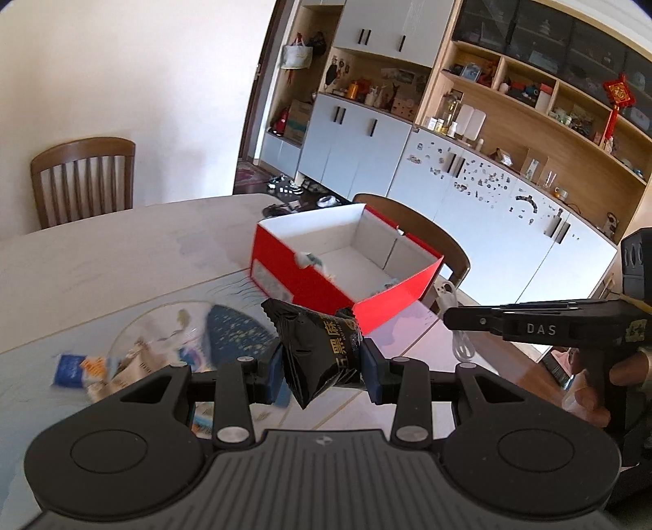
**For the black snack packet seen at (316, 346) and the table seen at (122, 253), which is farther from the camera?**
The table is further away.

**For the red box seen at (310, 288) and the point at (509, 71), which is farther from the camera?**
The point at (509, 71) is further away.

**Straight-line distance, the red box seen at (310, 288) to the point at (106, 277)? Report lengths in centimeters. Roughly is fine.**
~34 cm

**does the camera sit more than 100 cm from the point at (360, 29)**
Yes

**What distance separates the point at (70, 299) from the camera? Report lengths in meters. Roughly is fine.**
Maybe 0.35 m.

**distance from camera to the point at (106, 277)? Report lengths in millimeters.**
It's about 416 mm away.

